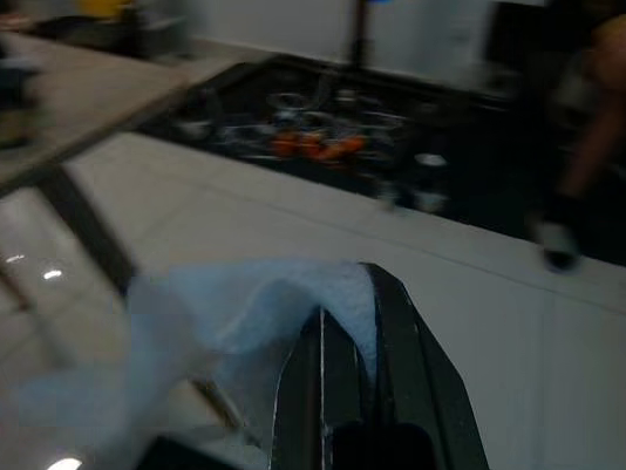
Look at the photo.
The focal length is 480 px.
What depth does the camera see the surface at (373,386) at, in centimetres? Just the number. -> 7.5
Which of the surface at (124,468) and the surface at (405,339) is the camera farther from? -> surface at (124,468)
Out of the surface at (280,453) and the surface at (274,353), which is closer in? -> surface at (280,453)
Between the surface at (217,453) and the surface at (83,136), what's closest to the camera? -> surface at (83,136)
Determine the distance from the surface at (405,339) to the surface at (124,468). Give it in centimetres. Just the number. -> 96.5
